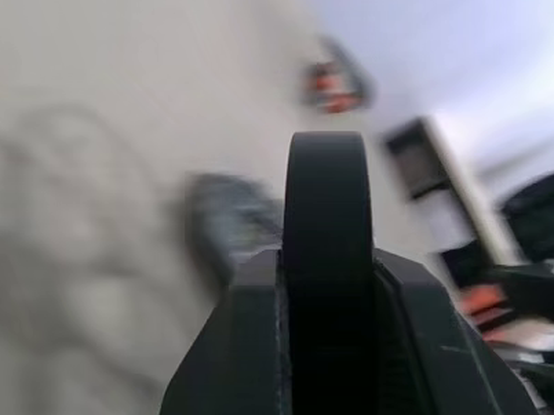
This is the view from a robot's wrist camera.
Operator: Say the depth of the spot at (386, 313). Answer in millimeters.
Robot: Roughly 75 millimeters
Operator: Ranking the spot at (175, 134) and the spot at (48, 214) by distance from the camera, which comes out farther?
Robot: The spot at (175, 134)
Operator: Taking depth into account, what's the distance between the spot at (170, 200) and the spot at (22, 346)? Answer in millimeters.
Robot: Roughly 91 millimeters
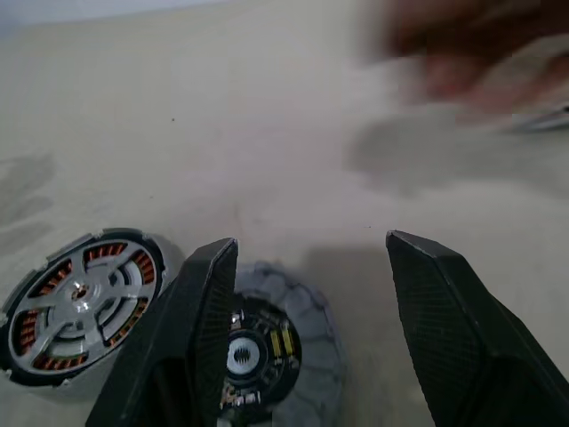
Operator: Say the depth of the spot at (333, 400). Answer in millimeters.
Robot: Roughly 121 millimeters
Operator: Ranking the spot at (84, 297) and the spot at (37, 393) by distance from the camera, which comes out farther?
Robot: The spot at (84, 297)
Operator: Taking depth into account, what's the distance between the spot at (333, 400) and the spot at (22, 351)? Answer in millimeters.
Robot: Roughly 134 millimeters
